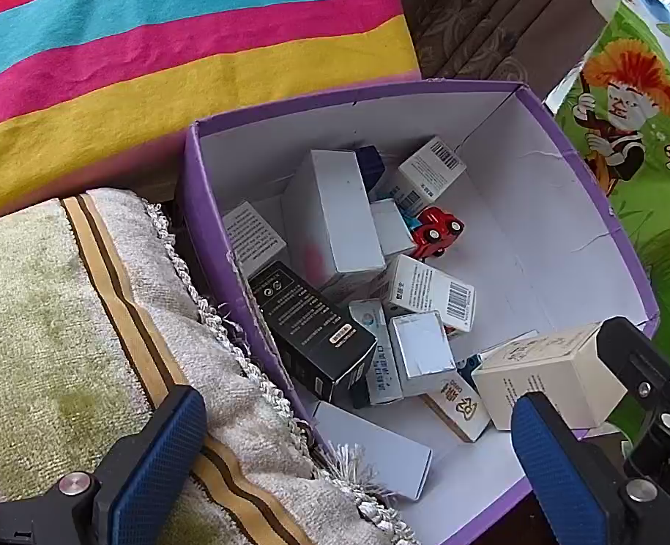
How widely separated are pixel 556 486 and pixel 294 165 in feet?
0.878

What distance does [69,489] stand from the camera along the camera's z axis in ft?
0.217

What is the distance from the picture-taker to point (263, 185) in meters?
0.307

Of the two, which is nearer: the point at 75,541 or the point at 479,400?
the point at 75,541

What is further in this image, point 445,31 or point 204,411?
point 445,31

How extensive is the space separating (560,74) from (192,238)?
30.74 inches

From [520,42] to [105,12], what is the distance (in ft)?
2.589

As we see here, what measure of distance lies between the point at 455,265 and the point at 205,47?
0.264 meters

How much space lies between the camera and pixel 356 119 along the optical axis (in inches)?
11.36

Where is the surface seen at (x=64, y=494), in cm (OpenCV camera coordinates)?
(-5.0, 4.0, 6.4)

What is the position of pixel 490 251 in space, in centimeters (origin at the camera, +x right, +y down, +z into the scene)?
(14.4, -1.9, 40.4)

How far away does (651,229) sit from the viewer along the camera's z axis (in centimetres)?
44.5

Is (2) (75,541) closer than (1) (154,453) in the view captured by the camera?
Yes

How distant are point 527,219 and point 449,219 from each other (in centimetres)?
9.4

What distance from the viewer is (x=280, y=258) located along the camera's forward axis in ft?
1.018

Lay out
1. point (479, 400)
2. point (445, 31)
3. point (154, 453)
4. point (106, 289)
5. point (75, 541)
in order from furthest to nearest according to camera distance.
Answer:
point (445, 31) > point (479, 400) > point (106, 289) > point (154, 453) > point (75, 541)

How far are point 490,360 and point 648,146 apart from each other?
357 mm

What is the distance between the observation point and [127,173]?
20.4 centimetres

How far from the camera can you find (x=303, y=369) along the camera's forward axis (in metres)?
0.250

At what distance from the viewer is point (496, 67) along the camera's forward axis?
82.1 cm

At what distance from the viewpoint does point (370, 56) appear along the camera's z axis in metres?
0.291

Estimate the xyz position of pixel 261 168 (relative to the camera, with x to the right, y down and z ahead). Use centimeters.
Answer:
(-4.8, -6.7, 28.6)

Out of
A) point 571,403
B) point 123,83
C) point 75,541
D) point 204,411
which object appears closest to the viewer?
point 75,541
